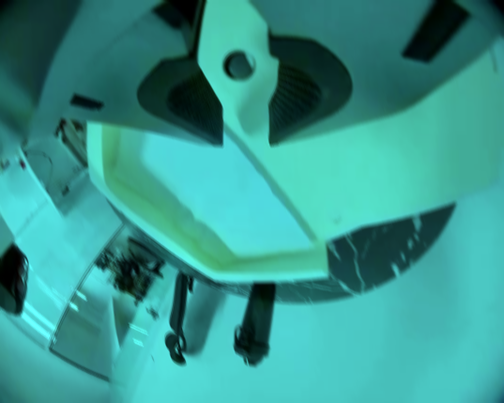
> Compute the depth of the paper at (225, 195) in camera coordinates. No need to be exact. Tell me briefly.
18 cm, roughly.
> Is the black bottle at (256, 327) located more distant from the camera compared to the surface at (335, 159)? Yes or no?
yes
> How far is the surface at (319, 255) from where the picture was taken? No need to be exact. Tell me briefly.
Approximately 18 cm.
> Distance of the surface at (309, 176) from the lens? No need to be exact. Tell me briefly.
The depth is 14 cm.
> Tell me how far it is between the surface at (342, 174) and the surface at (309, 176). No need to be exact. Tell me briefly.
Estimated: 3 cm.
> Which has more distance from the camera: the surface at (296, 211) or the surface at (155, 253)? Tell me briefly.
The surface at (155, 253).
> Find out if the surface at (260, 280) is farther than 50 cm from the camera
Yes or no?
no
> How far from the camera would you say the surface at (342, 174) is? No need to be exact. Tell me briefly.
Roughly 13 cm.
